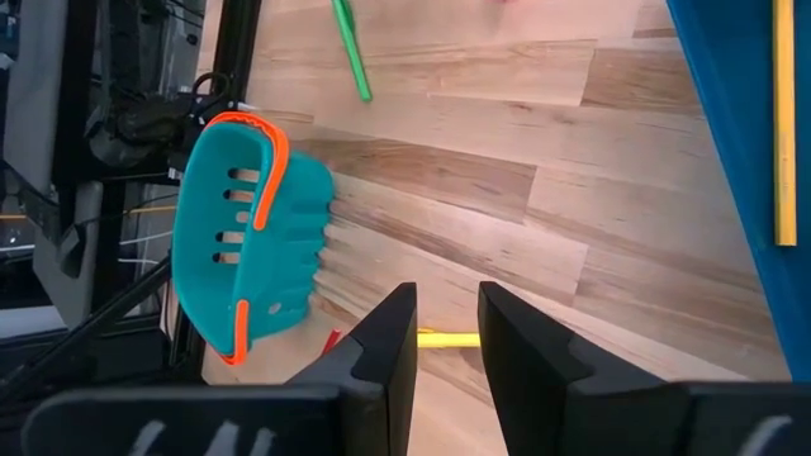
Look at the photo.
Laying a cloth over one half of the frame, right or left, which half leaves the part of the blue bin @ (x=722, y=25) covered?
Right.
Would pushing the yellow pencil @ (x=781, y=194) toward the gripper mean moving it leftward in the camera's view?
Yes.
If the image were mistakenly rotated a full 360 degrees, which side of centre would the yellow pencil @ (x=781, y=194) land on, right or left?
Right.
